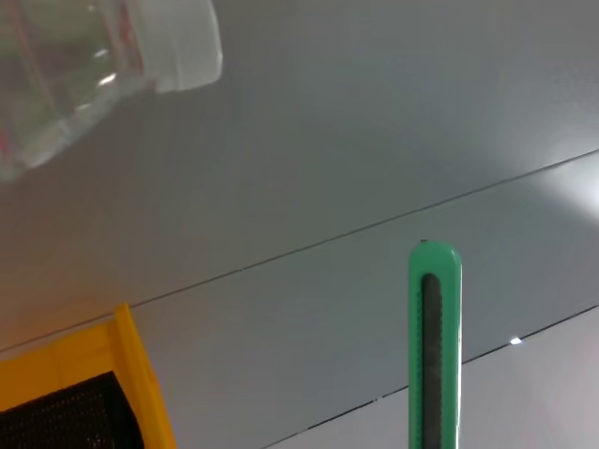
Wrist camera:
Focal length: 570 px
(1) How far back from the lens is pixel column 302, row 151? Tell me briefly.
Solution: Estimated at 19.7 inches.
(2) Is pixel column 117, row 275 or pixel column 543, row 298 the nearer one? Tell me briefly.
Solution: Pixel column 117, row 275 is closer to the camera.
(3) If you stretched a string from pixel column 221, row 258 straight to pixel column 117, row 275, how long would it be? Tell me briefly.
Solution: It's about 3.8 inches.
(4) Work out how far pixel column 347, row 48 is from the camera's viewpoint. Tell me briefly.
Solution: About 17.6 inches.
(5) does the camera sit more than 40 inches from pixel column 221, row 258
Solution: nope
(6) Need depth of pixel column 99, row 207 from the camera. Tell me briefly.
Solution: Roughly 17.7 inches from the viewpoint.
